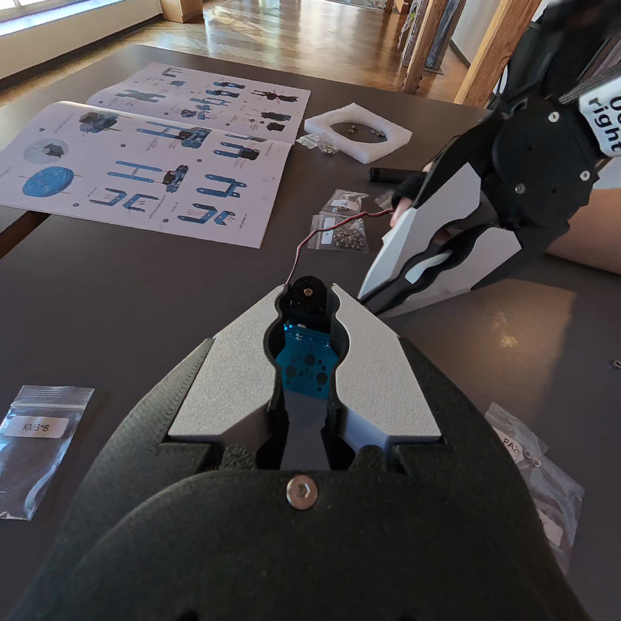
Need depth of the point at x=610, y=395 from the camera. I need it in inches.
Roughly 8 inches.

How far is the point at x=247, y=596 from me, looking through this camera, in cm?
4 centimetres, roughly.

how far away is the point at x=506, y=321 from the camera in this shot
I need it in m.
It's about 0.23 metres away.

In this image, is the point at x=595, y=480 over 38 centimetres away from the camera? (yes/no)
No

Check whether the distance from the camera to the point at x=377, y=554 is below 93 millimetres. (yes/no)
Yes

